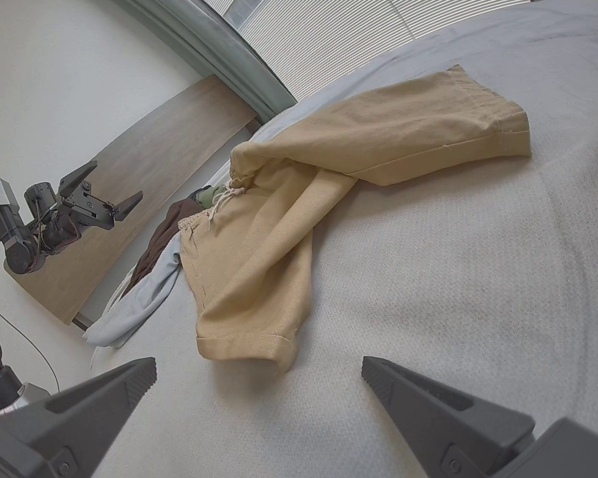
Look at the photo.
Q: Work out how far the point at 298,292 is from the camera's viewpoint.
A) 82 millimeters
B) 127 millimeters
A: B) 127 millimeters
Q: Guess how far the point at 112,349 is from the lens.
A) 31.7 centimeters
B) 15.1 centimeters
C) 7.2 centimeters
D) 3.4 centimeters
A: A) 31.7 centimeters
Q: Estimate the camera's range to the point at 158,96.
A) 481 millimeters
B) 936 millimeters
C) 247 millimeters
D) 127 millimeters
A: B) 936 millimeters
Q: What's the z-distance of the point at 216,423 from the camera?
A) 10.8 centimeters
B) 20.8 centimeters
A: A) 10.8 centimeters
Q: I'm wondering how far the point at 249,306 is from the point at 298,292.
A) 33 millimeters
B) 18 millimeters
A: A) 33 millimeters
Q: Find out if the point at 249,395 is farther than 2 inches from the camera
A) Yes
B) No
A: A) Yes
